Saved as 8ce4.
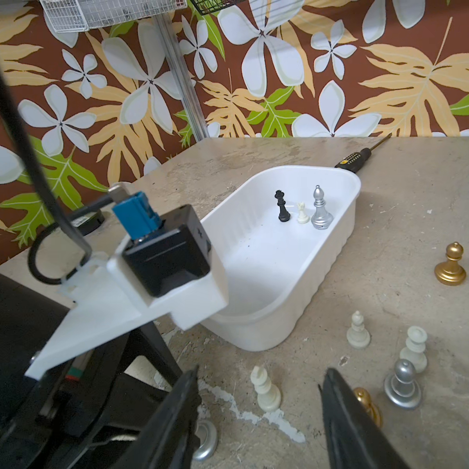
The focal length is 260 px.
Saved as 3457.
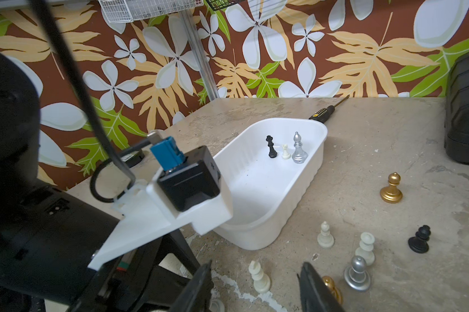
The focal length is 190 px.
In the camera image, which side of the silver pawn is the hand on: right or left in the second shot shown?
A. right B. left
B
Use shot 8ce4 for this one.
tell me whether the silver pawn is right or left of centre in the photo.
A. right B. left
A
